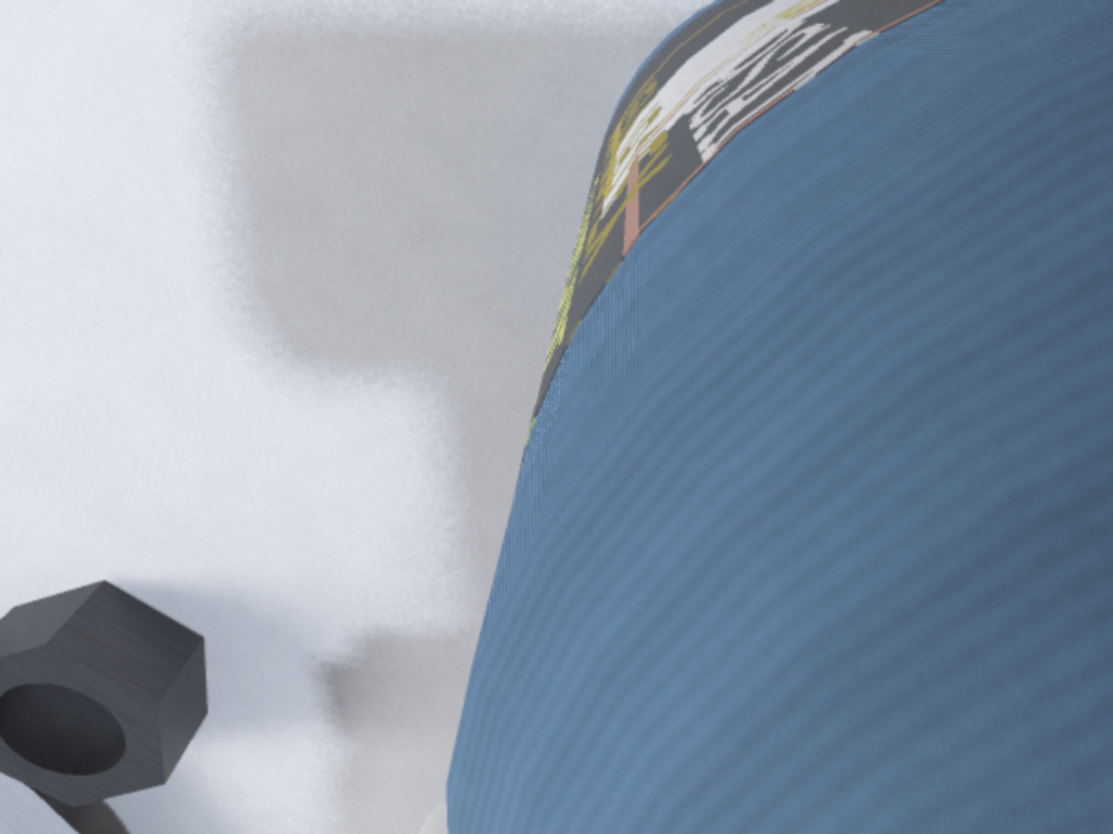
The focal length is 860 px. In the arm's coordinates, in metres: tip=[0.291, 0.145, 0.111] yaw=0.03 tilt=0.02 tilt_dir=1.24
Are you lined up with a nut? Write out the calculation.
Nut: at (103, 665)
Where the gripper would land: (641, 538)
Offset right in the picture: about -0.102 m
Offset up in the picture: about -0.017 m
Picture right, in the arm's axes = (cos(yaw), sin(yaw)) = (cos(0.03), sin(0.03)) = (1.000, 0.030)
Picture up, in the arm's axes = (-sin(yaw), cos(yaw)) = (-0.030, 1.000)
Move = offset right * picture right + offset up * picture up = -0.102 * (1.000, 0.030) + (-0.017) * (-0.030, 1.000) = (-0.101, -0.020) m
Goal = tip + move = (0.291, 0.145) + (-0.101, -0.020) = (0.190, 0.125) m
Distance to move = sqrt((-0.101)^2 + (-0.020)^2) = 0.103 m
Lined up (within 0.02 m)? 0.103 >= 0.02, so no
